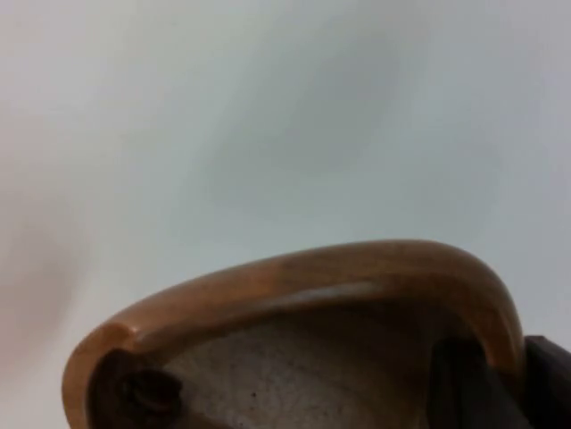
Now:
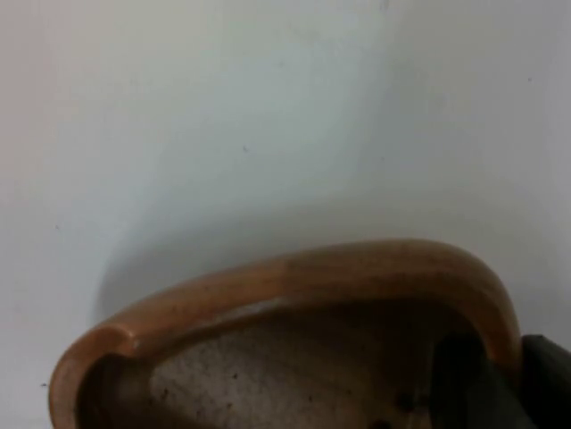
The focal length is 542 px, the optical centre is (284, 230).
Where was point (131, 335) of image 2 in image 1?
moved
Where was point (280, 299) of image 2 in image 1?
moved
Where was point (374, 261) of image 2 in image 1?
moved
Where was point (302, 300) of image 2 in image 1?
moved
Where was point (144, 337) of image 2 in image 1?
moved
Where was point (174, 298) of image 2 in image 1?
moved
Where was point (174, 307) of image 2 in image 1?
moved
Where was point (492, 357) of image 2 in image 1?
on the gripper
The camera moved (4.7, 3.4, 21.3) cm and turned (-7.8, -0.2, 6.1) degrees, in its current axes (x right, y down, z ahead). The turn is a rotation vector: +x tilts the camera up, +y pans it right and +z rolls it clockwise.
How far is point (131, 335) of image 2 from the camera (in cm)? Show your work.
In image 1: it moved, so can't triangulate
Depth by eye: about 11.0 cm
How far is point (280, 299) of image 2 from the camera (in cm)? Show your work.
In image 1: it moved, so can't triangulate
Depth by eye: about 11.0 cm
